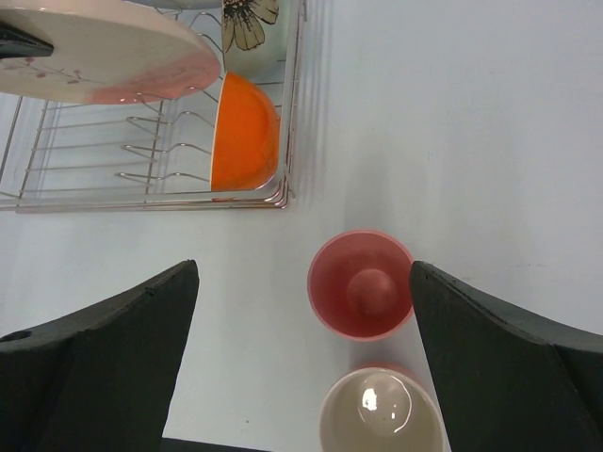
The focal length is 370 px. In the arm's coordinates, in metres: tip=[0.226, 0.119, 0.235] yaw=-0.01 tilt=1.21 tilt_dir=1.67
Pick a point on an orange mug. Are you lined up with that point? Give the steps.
Orange mug: pixel (382, 414)
Where the gripper would land if lowered vertically: (369, 311)
Offset right in the image ≈ 0.008 m
Offset up in the image ≈ -0.087 m
Image right, in the arm's axes = (cos(yaw), sin(yaw)) = (cos(-0.01), sin(-0.01)) = (1.000, -0.010)
Image up, in the arm's axes = (-sin(yaw), cos(yaw)) = (0.010, 1.000)
Move = offset right × image right + offset up × image up = 0.008 × (1.000, -0.010) + (-0.087) × (0.010, 1.000) = (0.007, -0.087) m
New position = tip + move = (0.226, 0.119) + (0.007, -0.087) = (0.233, 0.032) m
Distance to move = √(0.007² + (-0.087)²) = 0.087 m
Lined up (within 0.02 m)? 0.087 ≥ 0.02, so no
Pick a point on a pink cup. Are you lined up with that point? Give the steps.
Pink cup: pixel (362, 286)
Where the gripper would land if lowered vertically: (369, 311)
Offset right in the image ≈ -0.006 m
Offset up in the image ≈ 0.023 m
Image right, in the arm's axes = (cos(yaw), sin(yaw)) = (cos(-0.01), sin(-0.01)) = (1.000, -0.010)
Image up, in the arm's axes = (-sin(yaw), cos(yaw)) = (0.010, 1.000)
Move = offset right × image right + offset up × image up = -0.006 × (1.000, -0.010) + 0.023 × (0.010, 1.000) = (-0.006, 0.023) m
New position = tip + move = (0.226, 0.119) + (-0.006, 0.023) = (0.220, 0.142) m
Distance to move = √((-0.006)² + 0.023²) = 0.024 m
Lined up (within 0.02 m)? 0.024 ≥ 0.02, so no
